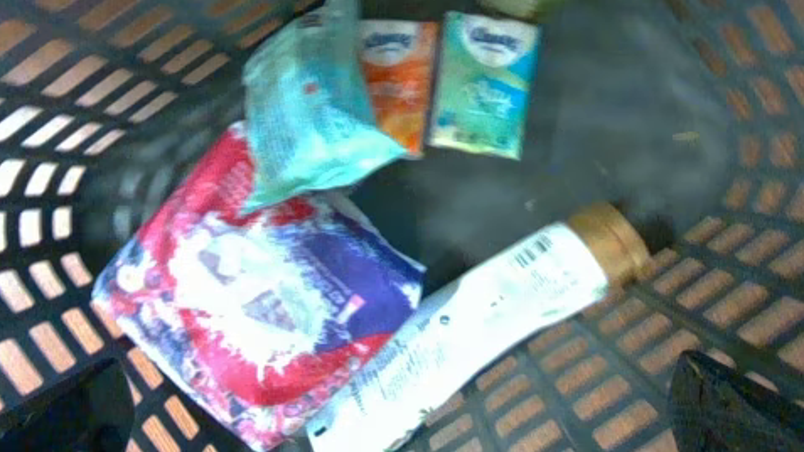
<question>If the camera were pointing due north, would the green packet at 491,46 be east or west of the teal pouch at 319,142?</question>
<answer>east</answer>
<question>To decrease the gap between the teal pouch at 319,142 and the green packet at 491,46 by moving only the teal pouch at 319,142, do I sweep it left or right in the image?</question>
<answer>right</answer>
